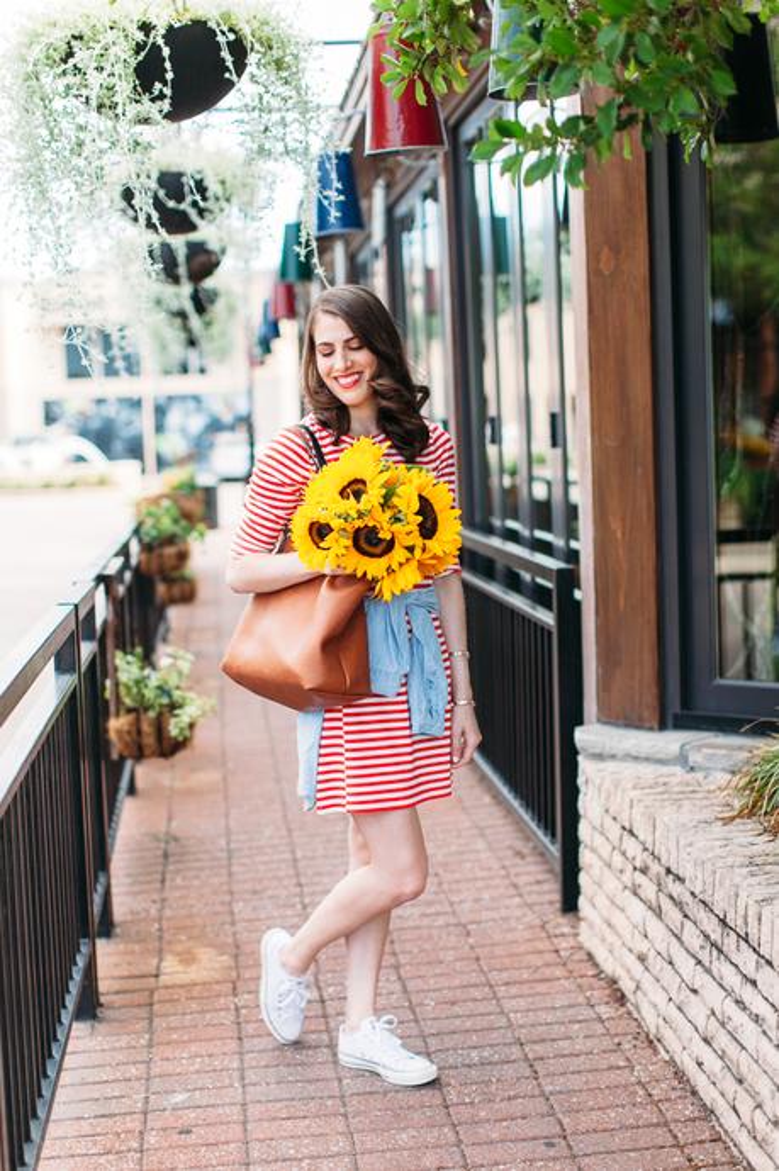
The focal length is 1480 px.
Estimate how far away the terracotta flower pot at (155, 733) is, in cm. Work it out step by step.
Opposite edges: (107, 735), (193, 735)
Real size ≈ 32.8 cm
Apparent size = 193 - 107 = 86 px
Depth = focal length · real size / apparent size = 1480 · 32.8 / 86 = 564.5 cm
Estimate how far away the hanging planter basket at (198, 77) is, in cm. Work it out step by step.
Opposite edges: (134, 69), (245, 69)
Real size ≈ 25.9 cm
Apparent size = 245 - 134 = 111 px
Depth = focal length · real size / apparent size = 1480 · 25.9 / 111 = 345.3 cm
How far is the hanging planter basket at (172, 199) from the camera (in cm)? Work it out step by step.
Opposite edges: (122, 201), (210, 201)
Real size ≈ 32.0 cm
Apparent size = 210 - 122 = 88 px
Depth = focal length · real size / apparent size = 1480 · 32.0 / 88 = 538.2 cm
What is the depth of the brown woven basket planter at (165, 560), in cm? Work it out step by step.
Opposite edges: (139, 565), (190, 557)
Real size ≈ 36.0 cm
Apparent size = √((190 - 139)² + (565 - 557)²) = 52 px
Depth = focal length · real size / apparent size = 1480 · 36.0 / 52 = 1024.6 cm
